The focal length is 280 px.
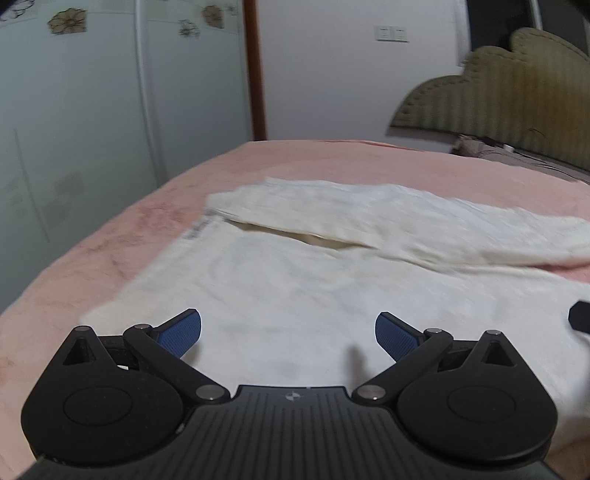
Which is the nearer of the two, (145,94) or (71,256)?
(71,256)

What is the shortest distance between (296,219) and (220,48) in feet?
4.12

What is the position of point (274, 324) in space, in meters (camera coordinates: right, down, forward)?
(-0.013, 0.054, 0.190)

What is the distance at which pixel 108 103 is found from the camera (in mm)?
587

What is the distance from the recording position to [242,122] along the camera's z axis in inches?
54.21

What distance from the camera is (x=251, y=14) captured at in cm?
113.1

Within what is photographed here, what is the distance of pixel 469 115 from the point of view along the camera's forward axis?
3.573 ft

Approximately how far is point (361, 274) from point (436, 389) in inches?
6.69

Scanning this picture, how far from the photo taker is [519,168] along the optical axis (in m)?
0.57

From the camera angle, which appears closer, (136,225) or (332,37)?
(136,225)

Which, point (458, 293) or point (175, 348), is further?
point (458, 293)

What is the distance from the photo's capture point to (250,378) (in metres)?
0.15

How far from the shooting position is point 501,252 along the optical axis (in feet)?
0.72

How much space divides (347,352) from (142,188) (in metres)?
0.87

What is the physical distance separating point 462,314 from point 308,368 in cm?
12.5

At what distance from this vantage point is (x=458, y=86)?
1035 mm

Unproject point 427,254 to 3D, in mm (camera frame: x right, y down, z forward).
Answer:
(126, 6, 236)

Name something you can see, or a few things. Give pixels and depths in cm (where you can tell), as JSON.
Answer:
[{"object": "pink bed cover", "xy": [332, 162], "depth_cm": 54.0}, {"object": "olive padded headboard", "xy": [516, 85]}]
